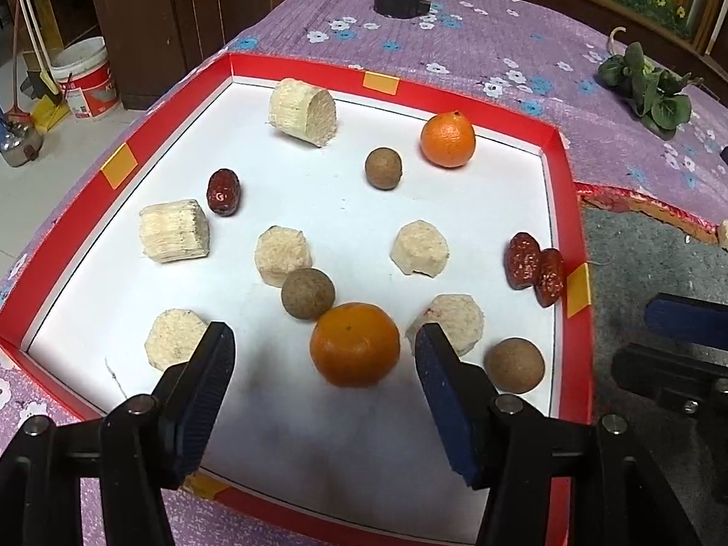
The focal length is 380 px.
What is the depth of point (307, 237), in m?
0.19
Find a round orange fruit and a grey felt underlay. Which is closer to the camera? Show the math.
Round orange fruit: at (354, 346), depth ≈ 13.1 cm
Grey felt underlay: at (639, 257), depth ≈ 18.6 cm
Comparison: 13.1 < 18.6
Answer: round orange fruit
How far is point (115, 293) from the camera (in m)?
0.17
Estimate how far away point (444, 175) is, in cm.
22.5
